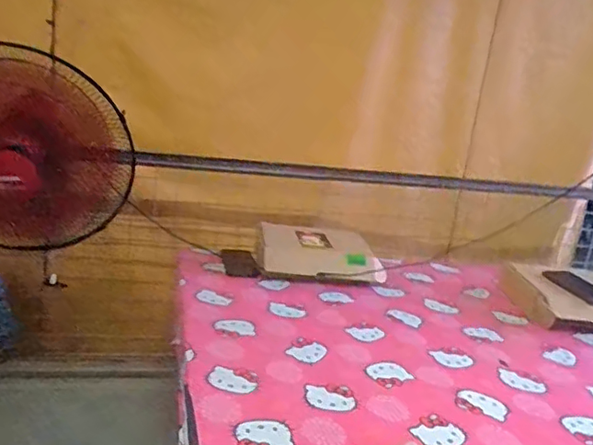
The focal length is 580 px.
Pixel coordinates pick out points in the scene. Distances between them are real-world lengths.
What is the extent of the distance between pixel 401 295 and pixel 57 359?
36.34 inches

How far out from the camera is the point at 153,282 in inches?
62.74

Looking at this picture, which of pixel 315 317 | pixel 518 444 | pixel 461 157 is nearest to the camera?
pixel 518 444

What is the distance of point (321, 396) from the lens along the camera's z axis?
890 millimetres

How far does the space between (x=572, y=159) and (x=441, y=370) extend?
1.455 m

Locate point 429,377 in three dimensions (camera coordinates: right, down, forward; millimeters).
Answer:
(231, 268, 1007)

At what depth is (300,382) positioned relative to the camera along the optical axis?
3.039 ft

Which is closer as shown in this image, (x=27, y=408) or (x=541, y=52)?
(x=27, y=408)

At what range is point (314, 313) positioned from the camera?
1179mm

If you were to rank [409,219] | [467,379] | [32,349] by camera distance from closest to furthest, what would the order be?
[467,379] < [32,349] < [409,219]

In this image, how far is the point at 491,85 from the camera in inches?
78.98

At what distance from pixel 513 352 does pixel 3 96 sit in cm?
108.5

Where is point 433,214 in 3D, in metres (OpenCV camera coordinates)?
(0.431, -0.024, 1.832)

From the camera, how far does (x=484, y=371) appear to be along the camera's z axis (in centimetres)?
105.3

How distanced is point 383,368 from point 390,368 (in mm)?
13

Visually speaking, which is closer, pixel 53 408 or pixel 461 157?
pixel 53 408

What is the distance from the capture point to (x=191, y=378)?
89.3 cm

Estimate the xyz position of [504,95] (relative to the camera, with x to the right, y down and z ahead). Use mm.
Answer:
(726, -445, 2040)

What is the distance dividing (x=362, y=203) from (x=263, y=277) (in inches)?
22.49

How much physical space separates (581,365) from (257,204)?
894mm

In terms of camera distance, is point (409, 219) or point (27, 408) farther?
point (409, 219)

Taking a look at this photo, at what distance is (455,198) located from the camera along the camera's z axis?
1819 mm

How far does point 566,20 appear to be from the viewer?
1.956 meters
